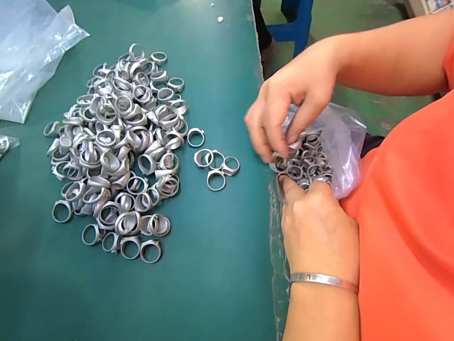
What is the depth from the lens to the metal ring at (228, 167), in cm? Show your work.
Opposite edges: (230, 156), (230, 176)
Physical size parallel to the image plane ≈ 2.4 cm
Size in pixels = 176 - 156 = 20 px
Focal length ≈ 230 px
Distance from the camera = focal length * physical size / size in pixels = 230 * 2.4 / 20 = 27.6 cm
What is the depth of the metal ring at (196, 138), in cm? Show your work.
Opposite edges: (195, 127), (195, 147)
Physical size parallel to the image plane ≈ 2.6 cm
Size in pixels = 147 - 127 = 20 px
Distance from the camera = focal length * physical size / size in pixels = 230 * 2.6 / 20 = 29.9 cm
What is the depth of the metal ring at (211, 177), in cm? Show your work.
Opposite edges: (216, 169), (216, 191)
Physical size parallel to the image plane ≈ 2.7 cm
Size in pixels = 191 - 169 = 22 px
Distance from the camera = focal length * physical size / size in pixels = 230 * 2.7 / 22 = 28.2 cm
